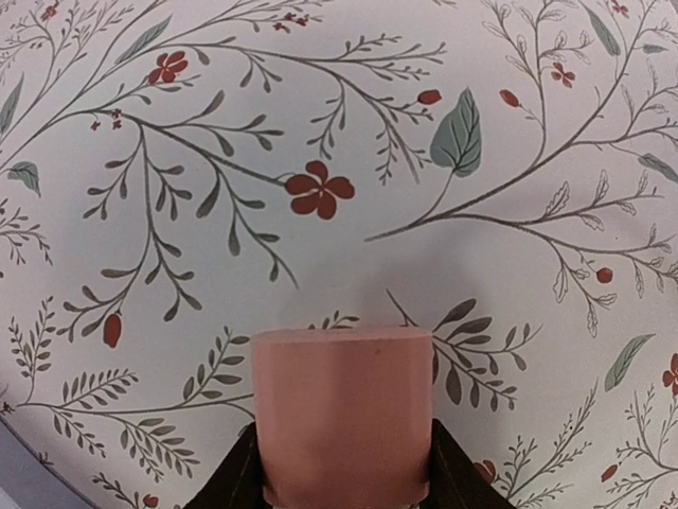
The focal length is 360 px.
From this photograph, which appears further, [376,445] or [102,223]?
[102,223]

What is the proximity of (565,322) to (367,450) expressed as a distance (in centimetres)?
7.7

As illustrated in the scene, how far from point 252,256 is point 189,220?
0.077 ft

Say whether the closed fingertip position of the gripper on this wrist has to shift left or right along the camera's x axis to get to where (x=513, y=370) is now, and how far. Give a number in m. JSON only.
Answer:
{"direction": "right", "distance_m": 0.052}

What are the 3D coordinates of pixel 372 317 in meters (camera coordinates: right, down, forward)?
(0.009, 0.018, 0.101)

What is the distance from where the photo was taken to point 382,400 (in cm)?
7.3

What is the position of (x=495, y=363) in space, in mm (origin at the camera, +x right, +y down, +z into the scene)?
(47, 34, 100)

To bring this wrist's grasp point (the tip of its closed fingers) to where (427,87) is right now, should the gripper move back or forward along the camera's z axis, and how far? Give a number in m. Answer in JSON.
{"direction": "forward", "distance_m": 0.018}

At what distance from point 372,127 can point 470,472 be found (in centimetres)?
9.8

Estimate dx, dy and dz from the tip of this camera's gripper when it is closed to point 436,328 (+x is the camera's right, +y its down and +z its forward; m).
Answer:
(0.027, -0.031, 0.008)

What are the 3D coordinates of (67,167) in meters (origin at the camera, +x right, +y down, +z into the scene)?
(-0.102, -0.032, 0.105)

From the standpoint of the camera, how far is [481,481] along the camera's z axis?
60 mm

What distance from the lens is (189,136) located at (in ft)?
0.352

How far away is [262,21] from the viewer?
11.4 centimetres

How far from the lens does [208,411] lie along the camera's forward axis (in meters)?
0.096

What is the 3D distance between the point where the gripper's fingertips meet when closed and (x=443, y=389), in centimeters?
3.2

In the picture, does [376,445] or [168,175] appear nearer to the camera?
[376,445]

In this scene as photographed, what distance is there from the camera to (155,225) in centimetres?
10.3

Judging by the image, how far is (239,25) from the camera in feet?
0.372

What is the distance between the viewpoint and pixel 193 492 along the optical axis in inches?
3.63

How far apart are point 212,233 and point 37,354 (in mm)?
85

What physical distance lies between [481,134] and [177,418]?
133mm

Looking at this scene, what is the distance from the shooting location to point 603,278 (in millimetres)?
104

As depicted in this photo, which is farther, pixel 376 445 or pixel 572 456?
pixel 572 456

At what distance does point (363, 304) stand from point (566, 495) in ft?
0.349
